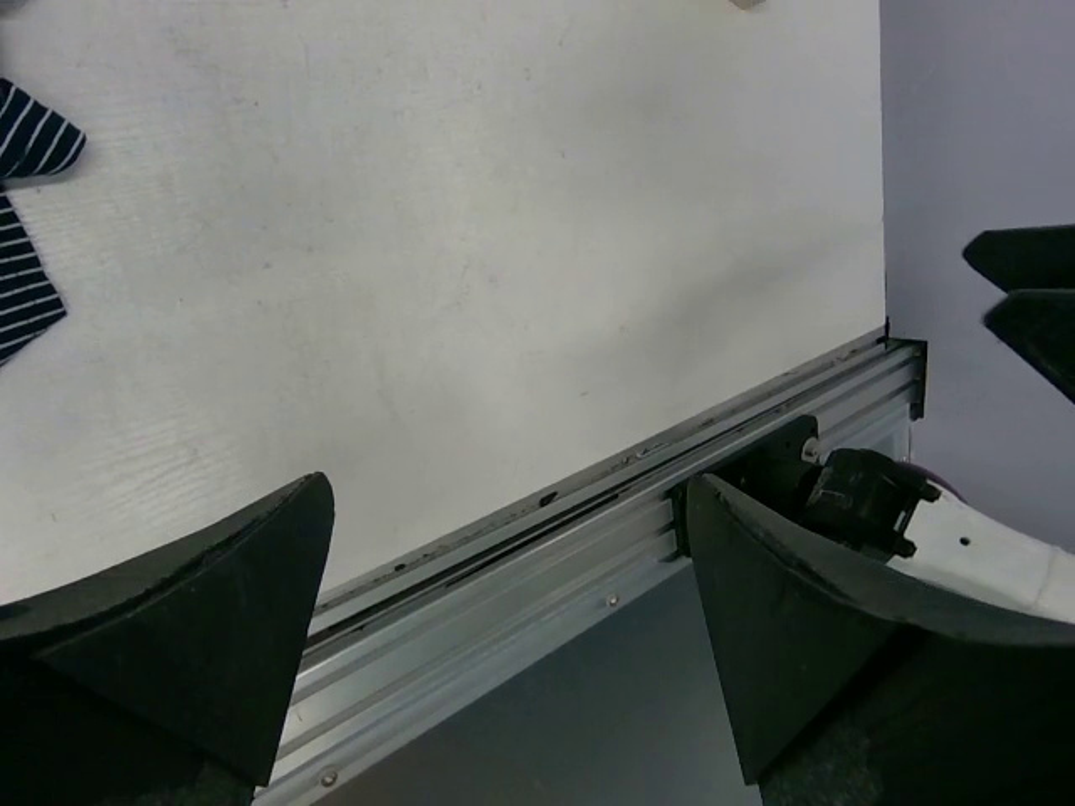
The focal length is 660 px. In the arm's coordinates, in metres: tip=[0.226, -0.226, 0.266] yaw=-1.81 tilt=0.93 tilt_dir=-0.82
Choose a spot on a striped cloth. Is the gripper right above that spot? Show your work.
Striped cloth: at (42, 143)
Where the gripper would land: (252, 384)
Offset right in the picture ≈ -0.081 m
Offset up in the picture ≈ 0.110 m
Picture right, in the arm's axes = (cos(yaw), sin(yaw)) = (cos(-1.81), sin(-1.81)) = (-0.237, -0.972)
Picture up, in the arm's axes = (-sin(yaw), cos(yaw)) = (0.972, -0.237)
Move = offset right × picture right + offset up × picture up = -0.081 × (-0.237, -0.972) + 0.110 × (0.972, -0.237) = (0.126, 0.053) m
Goal = tip + move = (0.226, -0.226) + (0.126, 0.053) = (0.352, -0.173) m
Length of the move = √(0.126² + 0.053²) = 0.137 m
Lined up (within 0.02 m)? 0.137 ≥ 0.02, so no
